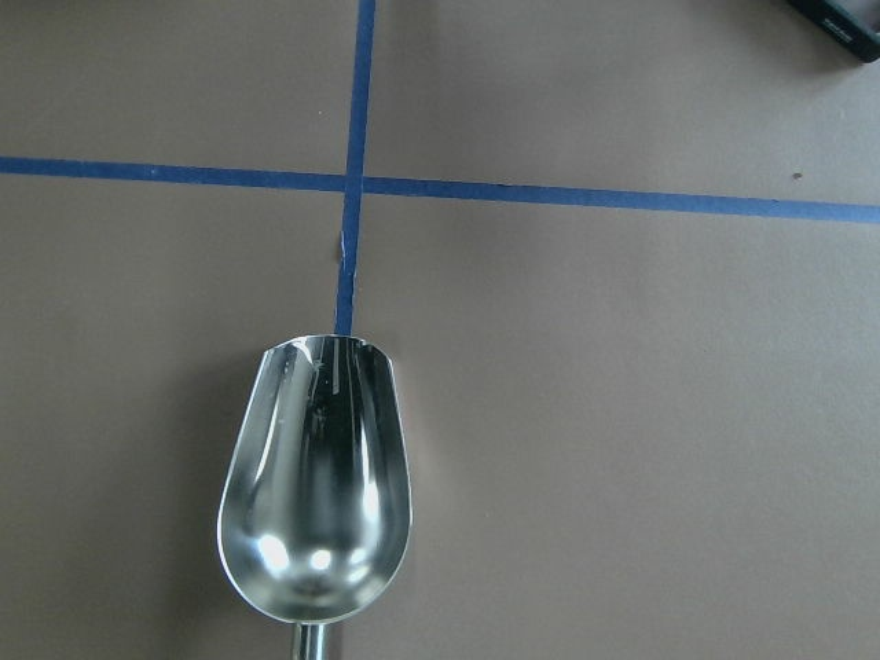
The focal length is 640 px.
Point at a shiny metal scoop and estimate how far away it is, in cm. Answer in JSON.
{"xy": [316, 514], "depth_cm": 33.5}
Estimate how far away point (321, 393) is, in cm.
35.0
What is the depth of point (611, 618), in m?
0.356
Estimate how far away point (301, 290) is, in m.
0.370
